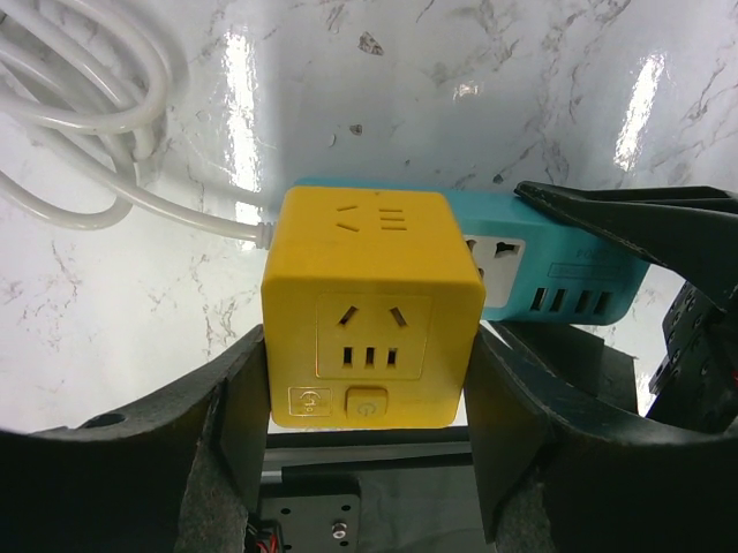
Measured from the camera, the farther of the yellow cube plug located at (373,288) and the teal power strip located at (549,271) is the teal power strip.
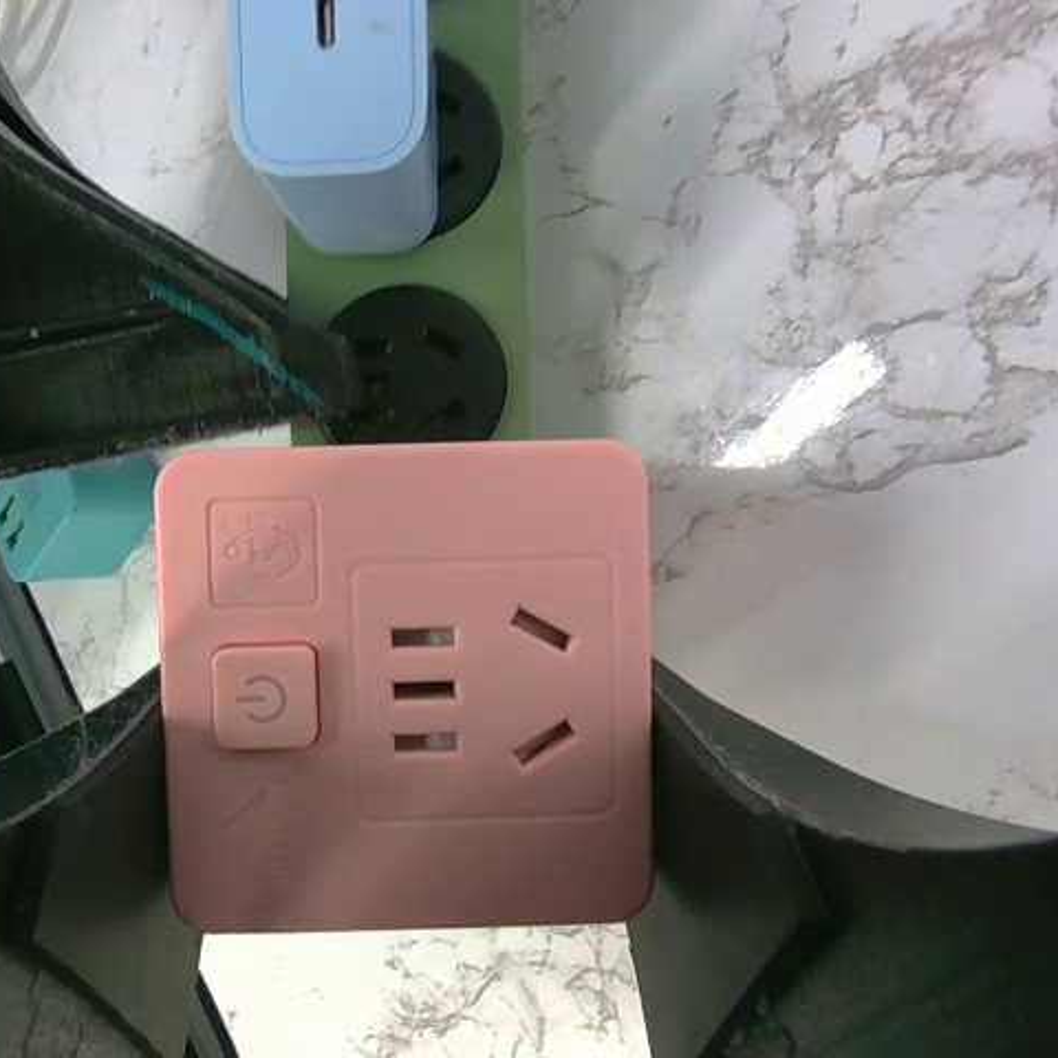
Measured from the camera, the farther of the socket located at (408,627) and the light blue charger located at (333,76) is the light blue charger.
